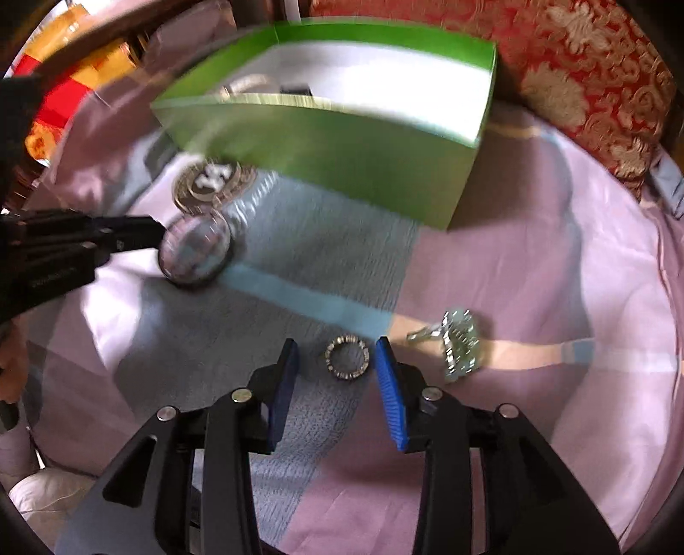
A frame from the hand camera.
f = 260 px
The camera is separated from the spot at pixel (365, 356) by 12.8 cm.
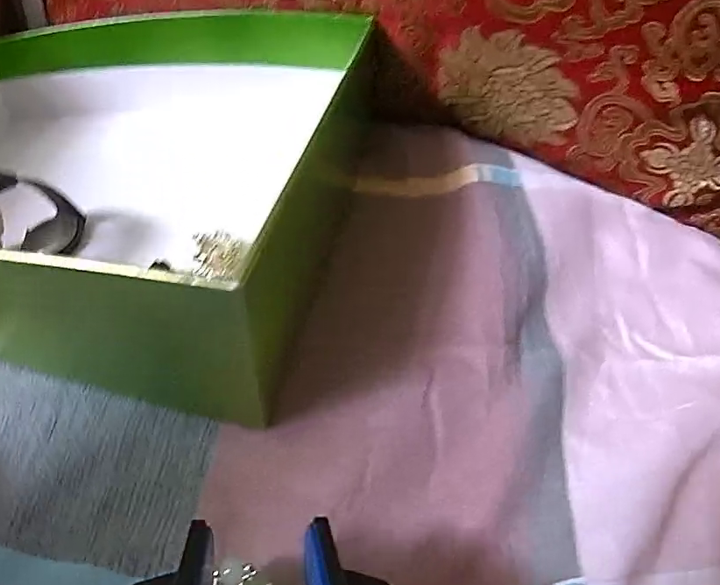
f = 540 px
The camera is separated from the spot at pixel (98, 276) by 13.4 cm.
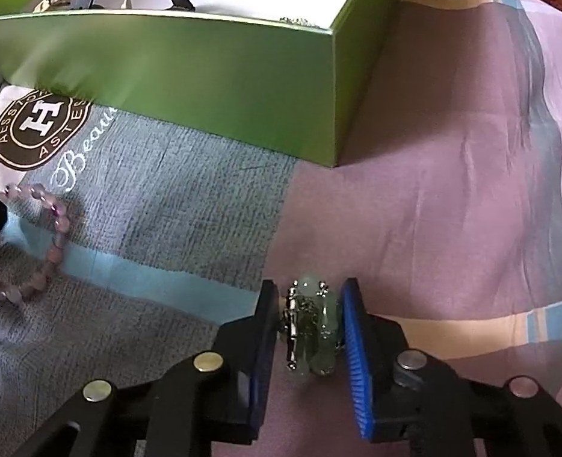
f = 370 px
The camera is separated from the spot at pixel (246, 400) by 7.2 cm.
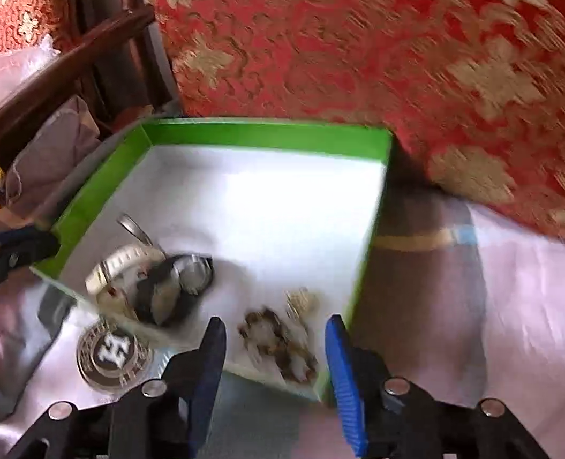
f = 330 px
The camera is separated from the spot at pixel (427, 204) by 27.6 cm.
